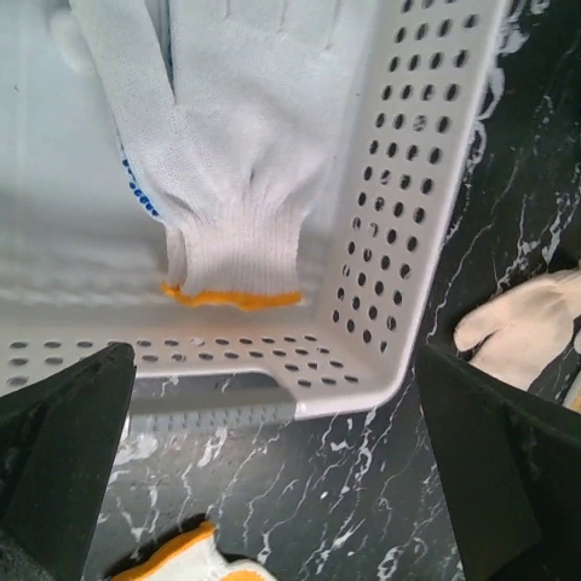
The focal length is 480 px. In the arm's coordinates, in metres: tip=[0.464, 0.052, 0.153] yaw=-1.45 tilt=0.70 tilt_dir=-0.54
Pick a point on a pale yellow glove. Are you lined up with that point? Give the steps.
Pale yellow glove: pixel (190, 557)
Going straight down, the gripper lands at: (175, 267)
Gap right in the picture ≈ 0.001 m
Gap up in the picture ≈ -0.220 m
Picture right, in the arm's axes = (cos(yaw), sin(yaw)) = (cos(-1.45), sin(-1.45)) = (0.121, -0.993)
Picture up, in the arm's axes = (-sin(yaw), cos(yaw)) = (0.993, 0.121)
Move = gap right · picture right + gap up · picture up = 0.001 · (0.121, -0.993) + (-0.220) · (0.993, 0.121) = (-0.218, -0.028) m
Target = tip + move = (0.464, 0.052) + (-0.218, -0.028) = (0.246, 0.024) m
Length of the move = √((-0.218)² + (-0.028)²) = 0.220 m
Lined up (within 0.02 m)? 0.220 ≥ 0.02, so no
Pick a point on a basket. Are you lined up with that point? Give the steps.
Basket: pixel (50, 260)
Going straight down, the gripper lands at: (175, 267)
Gap right in the picture ≈ -0.058 m
Gap up in the picture ≈ 0.005 m
Picture right, in the arm's axes = (cos(yaw), sin(yaw)) = (cos(-1.45), sin(-1.45)) = (0.121, -0.993)
Picture up, in the arm's axes = (-sin(yaw), cos(yaw)) = (0.993, 0.121)
Move = gap right · picture right + gap up · picture up = -0.058 · (0.121, -0.993) + 0.005 · (0.993, 0.121) = (-0.002, 0.058) m
Target = tip + move = (0.464, 0.052) + (-0.002, 0.058) = (0.462, 0.110) m
Length of the move = √((-0.002)² + 0.058²) = 0.058 m
Lined up (within 0.02 m)? 0.058 ≥ 0.02, so no
